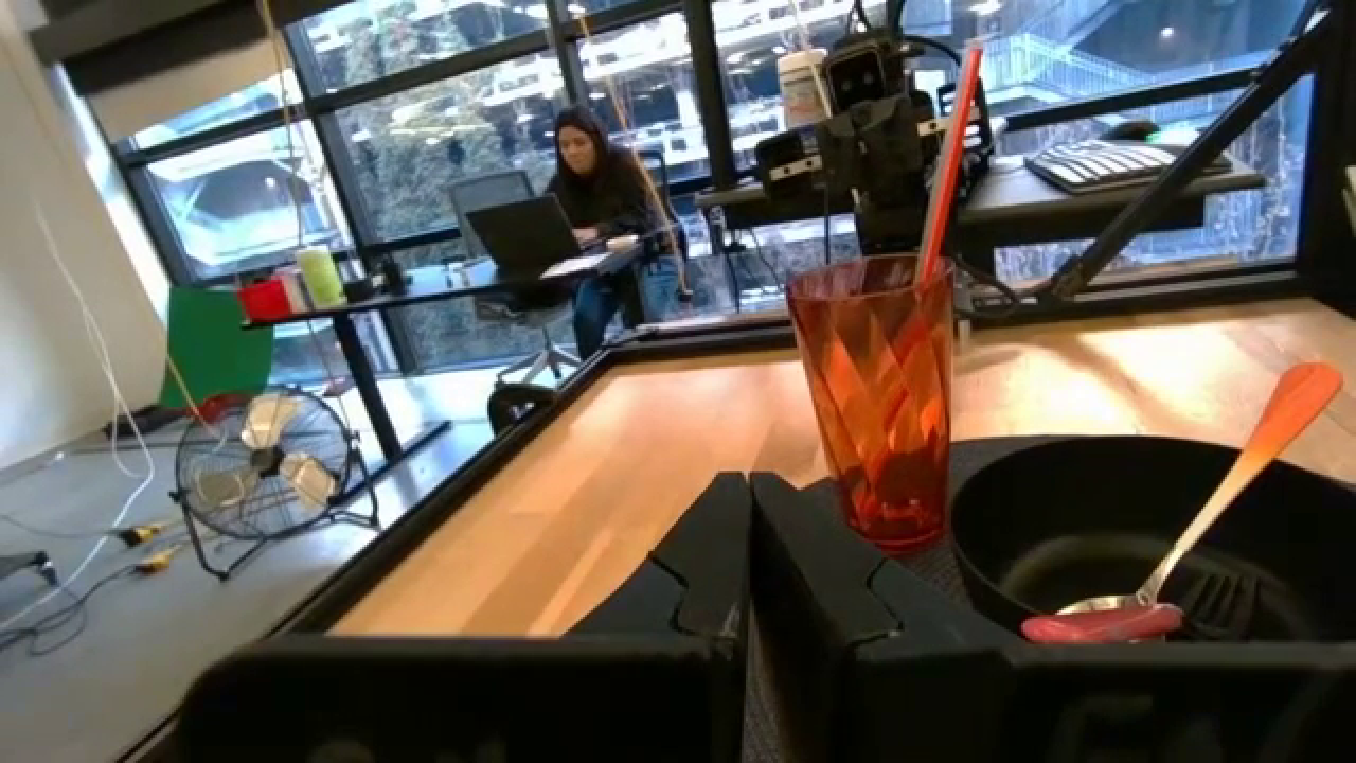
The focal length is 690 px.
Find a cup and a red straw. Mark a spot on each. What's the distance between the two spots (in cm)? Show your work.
Cup: pixel (869, 316), depth ≈ 34.4 cm
Red straw: pixel (954, 147), depth ≈ 36.3 cm
Offset across the image ≈ 10.6 cm
Depth offset = 36.3 - 34.4 = 1.9 cm
Distance = sqrt(offset across the image^2 + depth offset^2) = sqrt(10.6^2 + 1.9^2) = 10.8 cm
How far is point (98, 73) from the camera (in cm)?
366.7
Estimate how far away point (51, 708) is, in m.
1.881
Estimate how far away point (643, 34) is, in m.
3.157
